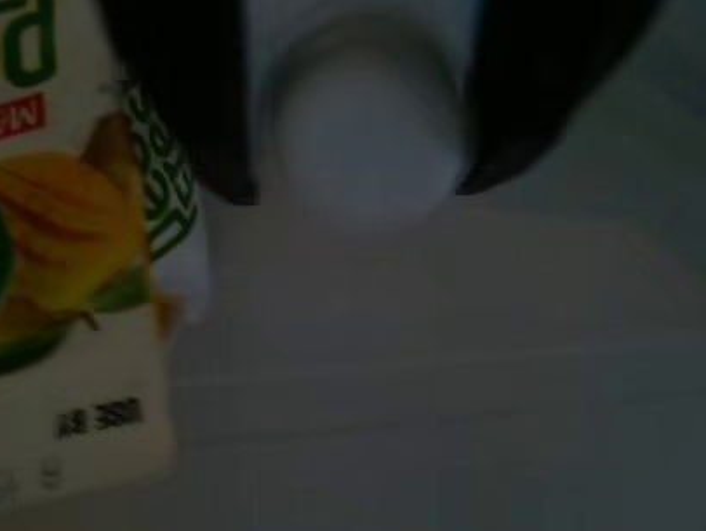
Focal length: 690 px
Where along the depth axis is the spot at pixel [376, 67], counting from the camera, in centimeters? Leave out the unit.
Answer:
8.0
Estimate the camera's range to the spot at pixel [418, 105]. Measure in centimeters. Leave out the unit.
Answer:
8.0
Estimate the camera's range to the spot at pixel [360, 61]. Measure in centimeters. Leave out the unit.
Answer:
8.0
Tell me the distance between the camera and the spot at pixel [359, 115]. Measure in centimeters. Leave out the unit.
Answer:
8.0
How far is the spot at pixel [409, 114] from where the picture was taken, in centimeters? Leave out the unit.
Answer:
8.0
